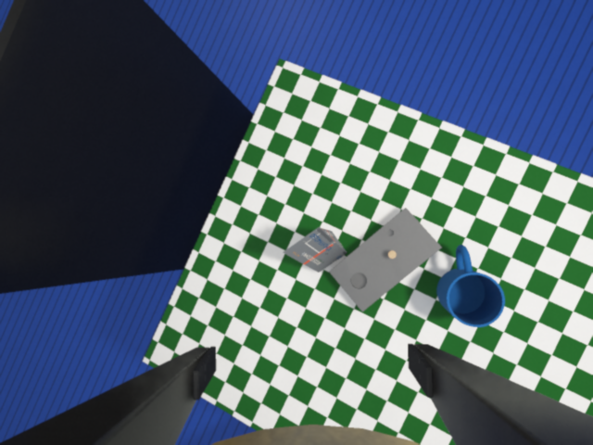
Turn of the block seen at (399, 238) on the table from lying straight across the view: 40 degrees
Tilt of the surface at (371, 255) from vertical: 90 degrees
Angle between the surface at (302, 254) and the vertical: 16 degrees
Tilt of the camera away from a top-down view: 12 degrees
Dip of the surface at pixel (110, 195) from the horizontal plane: 90 degrees
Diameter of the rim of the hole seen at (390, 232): 1 cm
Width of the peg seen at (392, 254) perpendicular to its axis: 1 cm
